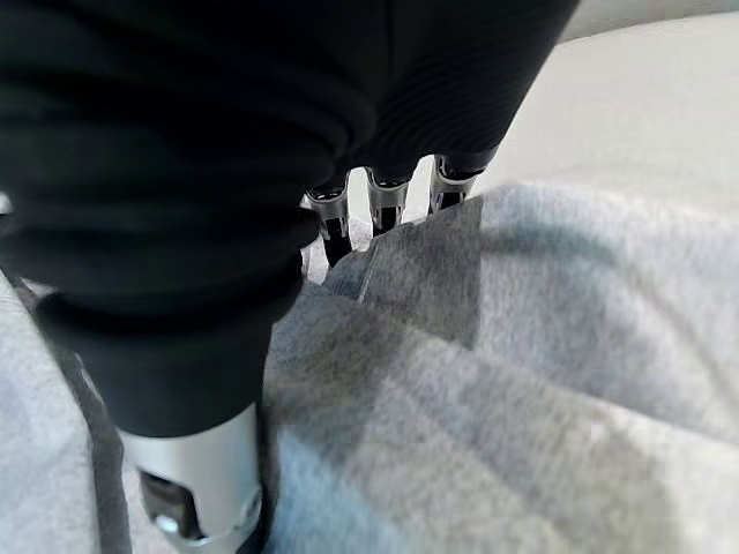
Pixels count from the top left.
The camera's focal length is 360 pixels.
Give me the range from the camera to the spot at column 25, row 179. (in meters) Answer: 0.043 meters
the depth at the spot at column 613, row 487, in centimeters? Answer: 7.6 centimeters
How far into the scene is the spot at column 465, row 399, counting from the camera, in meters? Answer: 0.097 meters
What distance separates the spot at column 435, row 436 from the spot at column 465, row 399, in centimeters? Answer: 1.3 centimeters
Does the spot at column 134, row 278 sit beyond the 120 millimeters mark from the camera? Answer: no
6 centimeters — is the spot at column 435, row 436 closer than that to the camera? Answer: no
